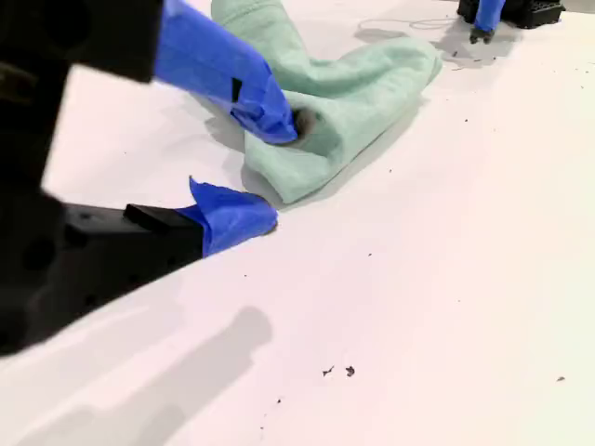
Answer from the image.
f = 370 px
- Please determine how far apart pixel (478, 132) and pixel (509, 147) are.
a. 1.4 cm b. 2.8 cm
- a
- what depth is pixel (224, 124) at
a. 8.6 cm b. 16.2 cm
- b
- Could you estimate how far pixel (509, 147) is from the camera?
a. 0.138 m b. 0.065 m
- a
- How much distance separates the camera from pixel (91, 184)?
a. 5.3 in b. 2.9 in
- a
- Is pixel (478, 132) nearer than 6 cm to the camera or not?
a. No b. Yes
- a
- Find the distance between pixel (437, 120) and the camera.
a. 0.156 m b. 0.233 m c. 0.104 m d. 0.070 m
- a
